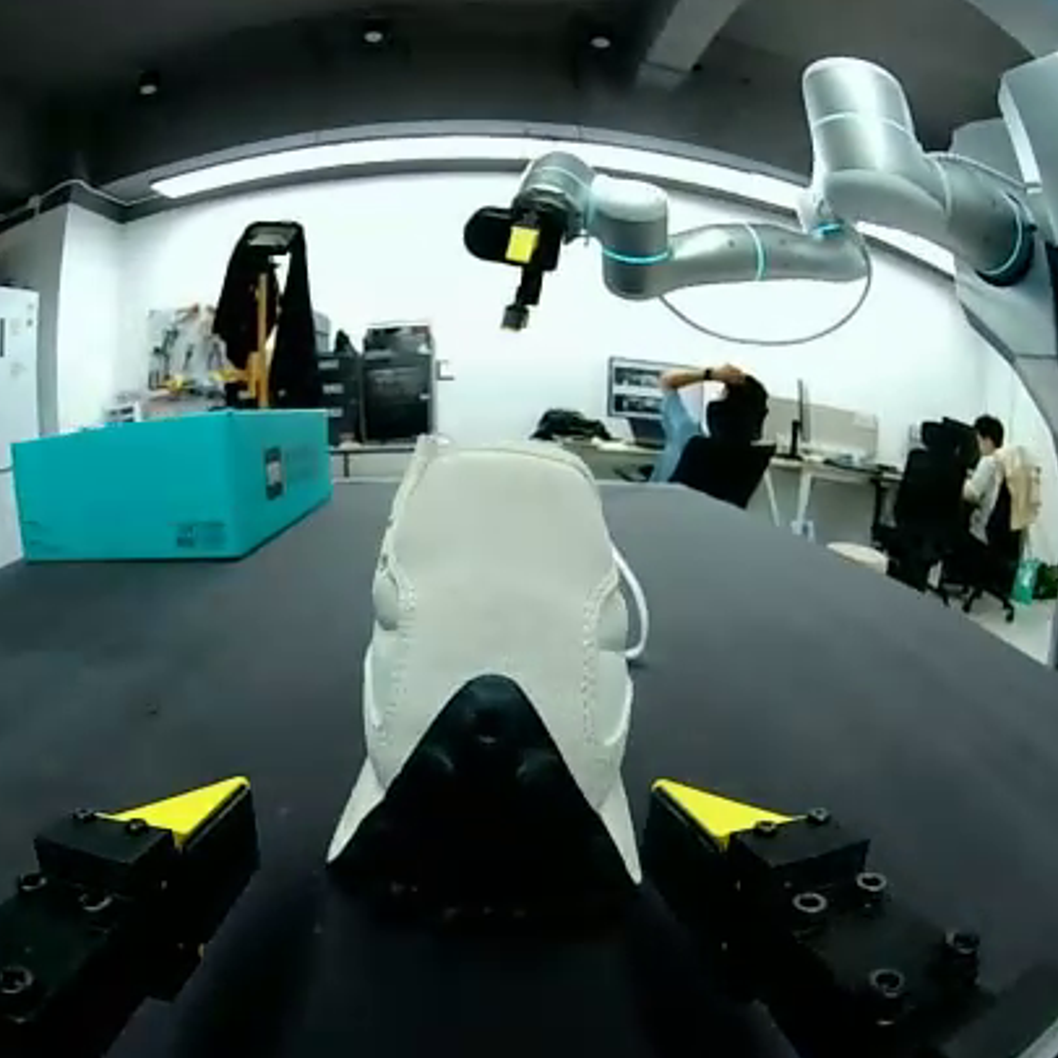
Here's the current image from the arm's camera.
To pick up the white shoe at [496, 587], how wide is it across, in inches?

roughly 2.3 inches

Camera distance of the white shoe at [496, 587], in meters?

roughly 0.116 meters

